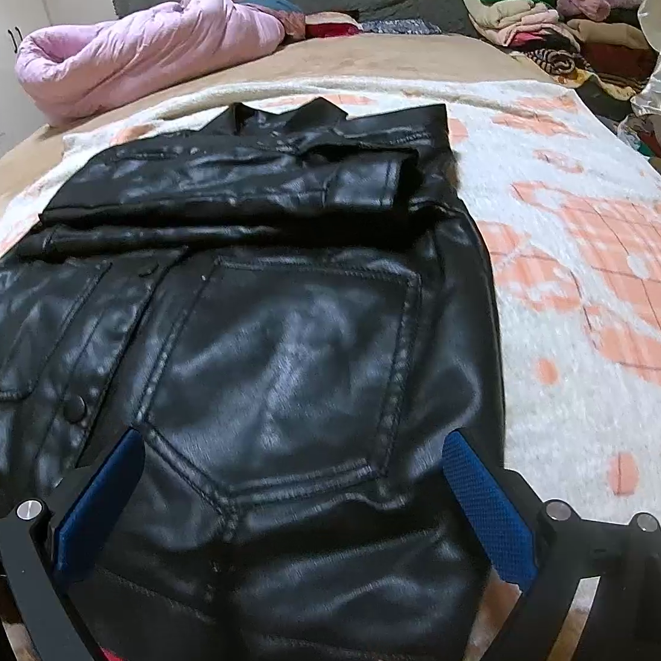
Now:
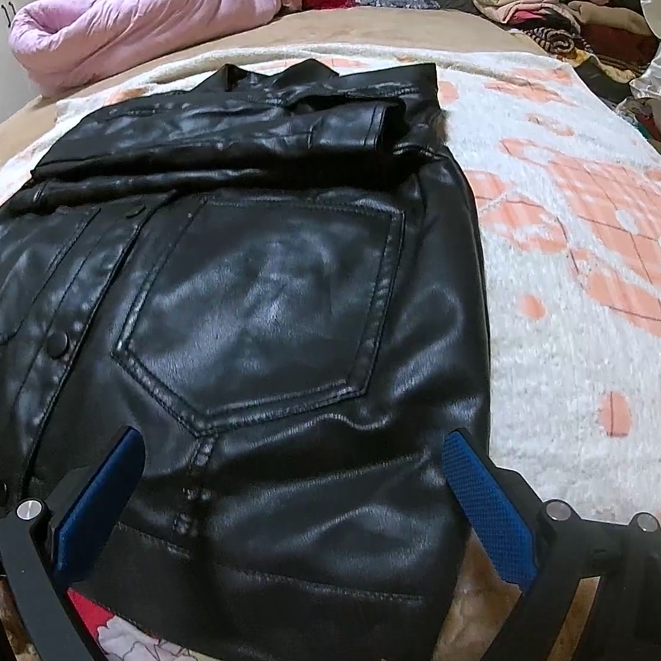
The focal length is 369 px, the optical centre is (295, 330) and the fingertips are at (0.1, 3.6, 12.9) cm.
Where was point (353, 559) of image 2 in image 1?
[371, 626]
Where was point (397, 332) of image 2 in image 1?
[415, 410]
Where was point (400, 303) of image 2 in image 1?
[418, 378]
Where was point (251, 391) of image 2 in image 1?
[274, 468]
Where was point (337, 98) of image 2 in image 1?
[349, 147]
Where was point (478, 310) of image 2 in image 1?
[495, 384]
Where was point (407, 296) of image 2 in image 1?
[426, 371]
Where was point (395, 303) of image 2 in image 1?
[413, 377]
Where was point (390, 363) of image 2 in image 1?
[409, 442]
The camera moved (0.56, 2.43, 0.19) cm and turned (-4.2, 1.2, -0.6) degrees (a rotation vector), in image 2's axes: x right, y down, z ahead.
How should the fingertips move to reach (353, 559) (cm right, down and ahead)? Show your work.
In image 1: (371, 626)
Lens distortion: too large to triangulate
Depth ≈ 11.2 cm
Right of the camera ≈ 2.1 cm
Down from the camera ≈ 8.2 cm
Offset = (right, down, depth) − fingertips = (2.1, 8.2, 11.2) − (0.1, 3.6, 12.9) = (2.0, 4.6, -1.7) cm
Would the fingertips close on that exact spot? no
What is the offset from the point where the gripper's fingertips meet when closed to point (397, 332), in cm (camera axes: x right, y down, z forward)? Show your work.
In image 1: (415, 410)
Lens distortion: too large to triangulate
Depth ≈ 16.0 cm
Right of the camera = (x − centre x) × depth ÷ focal length = (397 − 295) × 16.0 ÷ 369 = 4.4 cm
Down from the camera = (y − centre y) × depth ÷ focal length = (332 − 330) × 16.0 ÷ 369 = 0.1 cm
Offset = (right, down, depth) − fingertips = (4.4, 0.1, 16.0) − (0.1, 3.6, 12.9) = (4.3, -3.5, 3.1) cm
Would the fingertips close on that exact spot? no
